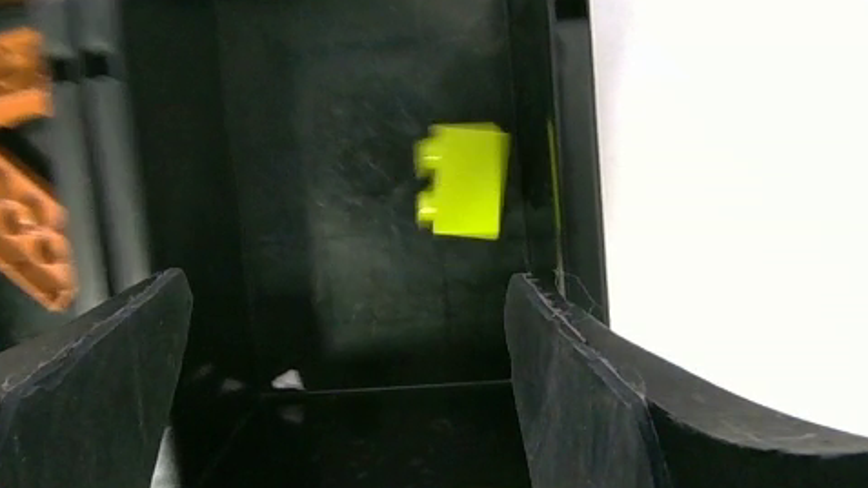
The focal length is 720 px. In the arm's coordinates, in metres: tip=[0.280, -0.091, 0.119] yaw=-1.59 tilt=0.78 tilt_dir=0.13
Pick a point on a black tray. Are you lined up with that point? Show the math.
Black tray: at (546, 79)
Where the gripper would land if lowered vertically: (397, 225)
Gap right in the picture ~ 0.042 m
Gap up in the picture ~ 0.045 m
Picture right, in the arm's axes = (cos(yaw), sin(yaw)) = (cos(-1.59), sin(-1.59)) = (-0.019, -1.000)
Picture up, in the arm's axes = (-sin(yaw), cos(yaw)) = (1.000, -0.019)
Move = gap right * picture right + gap up * picture up = 0.042 * (-0.019, -1.000) + 0.045 * (1.000, -0.019) = (0.044, -0.043) m
New position = tip + move = (0.280, -0.091) + (0.044, -0.043) = (0.324, -0.134) m
Length of the move = sqrt(0.044**2 + (-0.043)**2) = 0.062 m
Lined up (within 0.02 m)? 0.062 >= 0.02, so no
